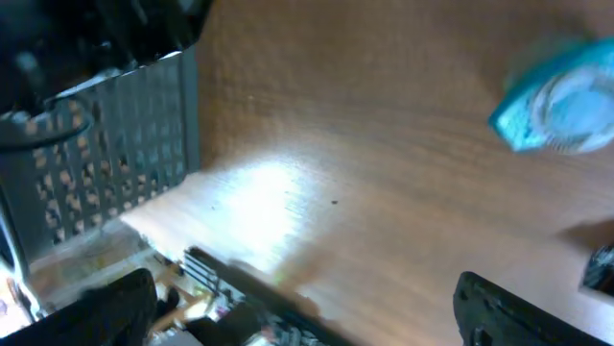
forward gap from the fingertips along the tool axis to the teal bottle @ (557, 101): 5.6 centimetres
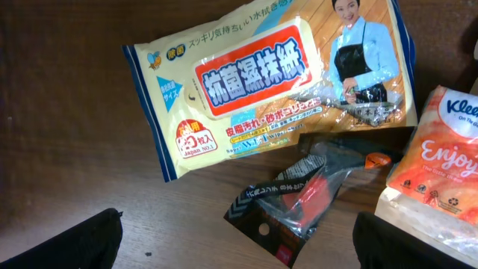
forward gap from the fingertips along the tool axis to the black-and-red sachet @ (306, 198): 7.2 centimetres
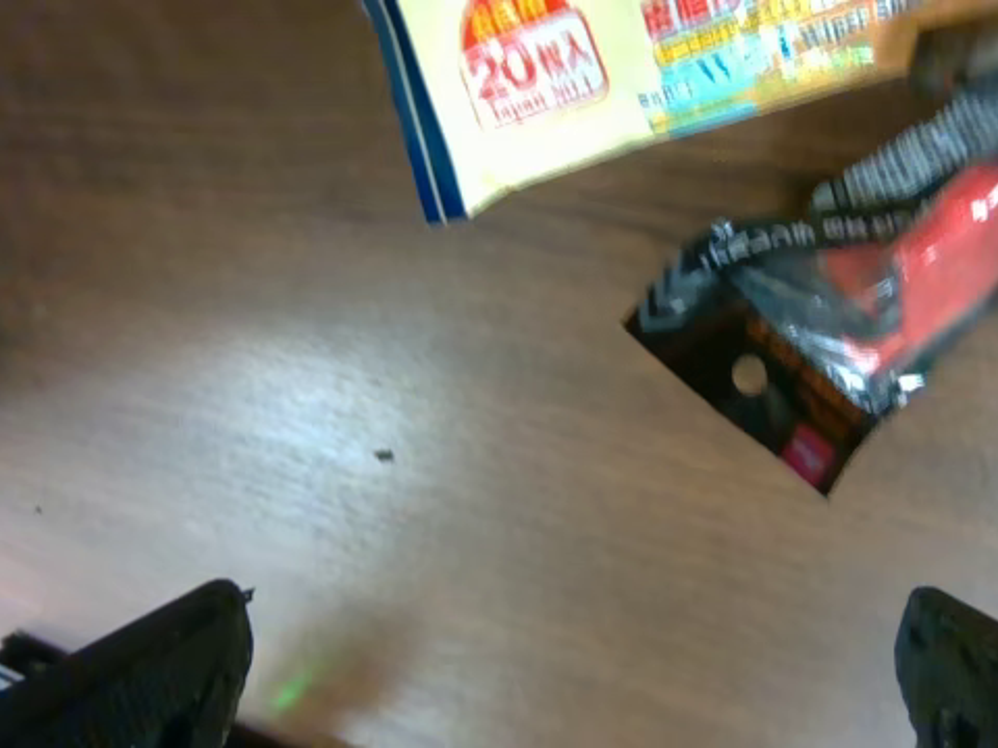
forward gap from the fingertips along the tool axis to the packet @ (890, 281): 7.2 centimetres
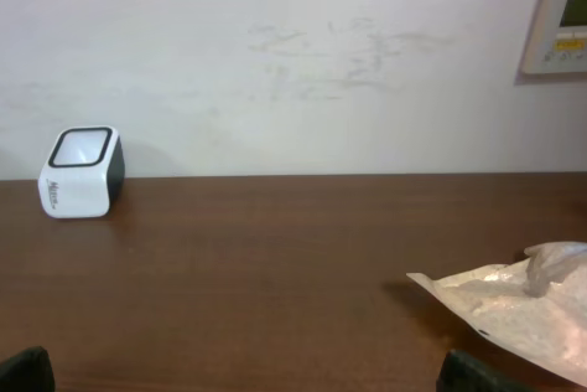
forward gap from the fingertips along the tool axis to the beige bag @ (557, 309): 17.0 centimetres
